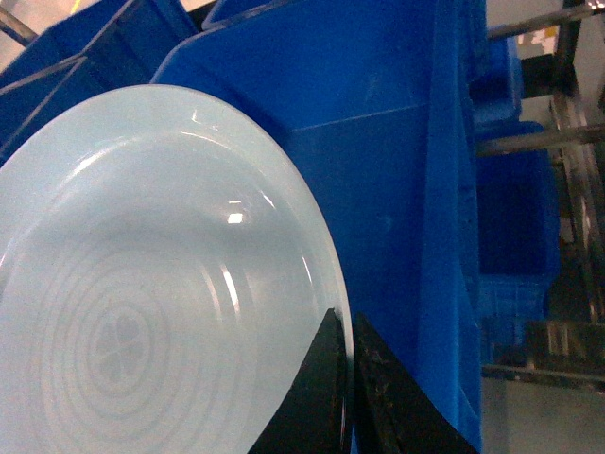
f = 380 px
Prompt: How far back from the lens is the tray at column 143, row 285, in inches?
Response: 5.3 inches

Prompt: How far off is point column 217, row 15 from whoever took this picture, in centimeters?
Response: 49.8 centimeters

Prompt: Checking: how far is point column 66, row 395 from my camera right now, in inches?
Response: 5.3 inches

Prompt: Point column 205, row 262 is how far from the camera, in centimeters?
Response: 12.7 centimeters

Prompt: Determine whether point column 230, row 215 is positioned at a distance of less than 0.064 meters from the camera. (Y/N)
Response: N

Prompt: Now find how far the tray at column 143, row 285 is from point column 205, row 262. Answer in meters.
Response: 0.028 meters

